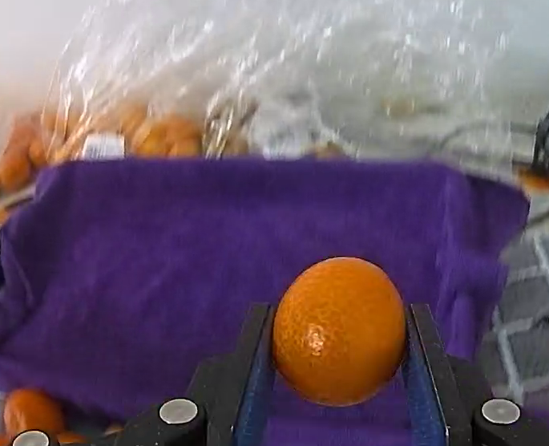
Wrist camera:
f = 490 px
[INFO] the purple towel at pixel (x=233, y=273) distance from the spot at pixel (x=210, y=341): 0.055 m
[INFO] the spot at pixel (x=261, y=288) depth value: 0.316 m
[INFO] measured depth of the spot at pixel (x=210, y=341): 0.293 m
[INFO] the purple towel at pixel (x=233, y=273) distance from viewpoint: 0.331 m
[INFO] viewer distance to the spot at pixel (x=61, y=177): 0.403 m
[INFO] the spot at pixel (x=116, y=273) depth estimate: 0.349 m
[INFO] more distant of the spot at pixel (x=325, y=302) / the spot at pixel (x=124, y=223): The spot at pixel (x=124, y=223)
